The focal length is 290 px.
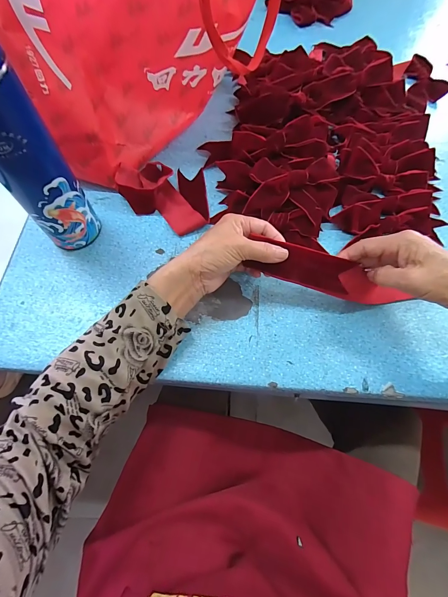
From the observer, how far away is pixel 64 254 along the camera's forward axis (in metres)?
0.37

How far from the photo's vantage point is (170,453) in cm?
39.3

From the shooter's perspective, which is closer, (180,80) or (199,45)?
(199,45)

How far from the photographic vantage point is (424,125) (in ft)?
1.47

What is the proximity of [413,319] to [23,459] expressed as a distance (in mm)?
419

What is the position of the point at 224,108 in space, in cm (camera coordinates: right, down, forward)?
(0.0, -31.9, 48.4)

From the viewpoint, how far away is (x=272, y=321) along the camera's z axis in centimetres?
34.2

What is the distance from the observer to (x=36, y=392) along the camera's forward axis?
0.25 metres

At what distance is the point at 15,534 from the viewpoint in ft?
0.65

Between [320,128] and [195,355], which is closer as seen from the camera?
[195,355]

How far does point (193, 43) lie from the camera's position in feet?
1.10

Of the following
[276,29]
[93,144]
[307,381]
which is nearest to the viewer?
[307,381]

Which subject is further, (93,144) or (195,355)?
(93,144)

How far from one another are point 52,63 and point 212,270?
277 millimetres

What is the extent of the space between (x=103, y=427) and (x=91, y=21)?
406mm

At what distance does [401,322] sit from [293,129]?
0.949 ft

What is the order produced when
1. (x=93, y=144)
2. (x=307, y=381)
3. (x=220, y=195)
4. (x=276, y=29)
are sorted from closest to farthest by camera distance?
1. (x=307, y=381)
2. (x=93, y=144)
3. (x=220, y=195)
4. (x=276, y=29)

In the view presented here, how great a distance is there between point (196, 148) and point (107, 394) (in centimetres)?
37.6

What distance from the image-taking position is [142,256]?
1.219 ft

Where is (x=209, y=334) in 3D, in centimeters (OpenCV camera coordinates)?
(-1.7, 4.2, 33.4)

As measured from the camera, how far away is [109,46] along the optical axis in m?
0.32

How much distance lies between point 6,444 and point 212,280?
0.23 m

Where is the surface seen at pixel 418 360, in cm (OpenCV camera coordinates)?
(22.1, 7.1, 32.8)
